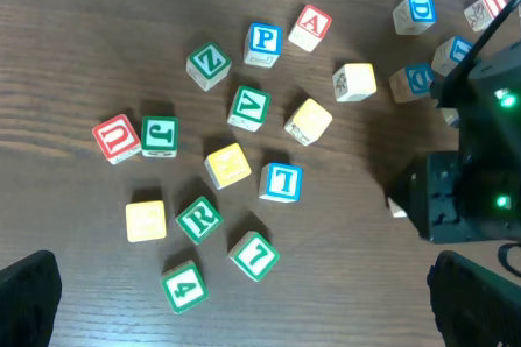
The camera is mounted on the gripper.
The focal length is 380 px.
From the plain wooden cube @ 353,80, the spot where the green-lettered cube @ 255,256 is lies, in the camera's frame, 9.8 centimetres to the left, 15.6 centimetres down and 5.2 centimetres back.
Horizontal side of the fingertips where the green block @ 198,220 appears: left
Relative to the yellow-topped cube @ 227,164, the gripper is on the right.
